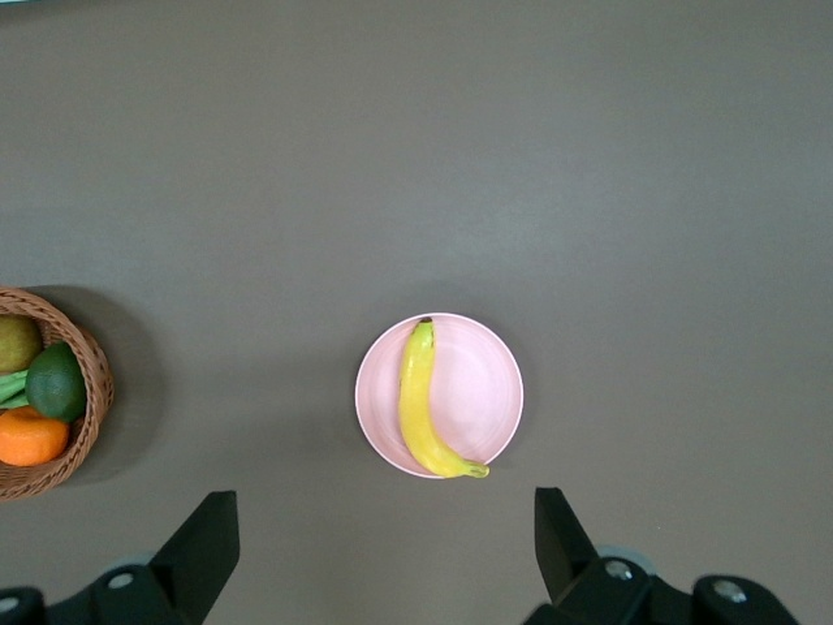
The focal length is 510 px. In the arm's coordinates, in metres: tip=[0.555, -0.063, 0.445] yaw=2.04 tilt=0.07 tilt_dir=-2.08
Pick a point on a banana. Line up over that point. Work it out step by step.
Banana: at (423, 417)
Going straight down, the gripper lands at: (422, 346)
Offset right in the picture ≈ 0.000 m
Offset up in the picture ≈ -0.084 m
Picture right, in the arm's axes = (cos(yaw), sin(yaw)) = (cos(2.04), sin(2.04)) = (-0.452, 0.892)
Picture up, in the arm's axes = (-sin(yaw), cos(yaw)) = (-0.892, -0.452)
Move = offset right * picture right + offset up * picture up = 0.000 * (-0.452, 0.892) + (-0.084) * (-0.892, -0.452) = (0.075, 0.038) m
Goal = tip + move = (0.555, -0.063) + (0.075, 0.038) = (0.630, -0.025) m
Distance to move = sqrt(0.075^2 + 0.038^2) = 0.084 m
Already lined up (within 0.02 m)? 0.084 >= 0.02, so no
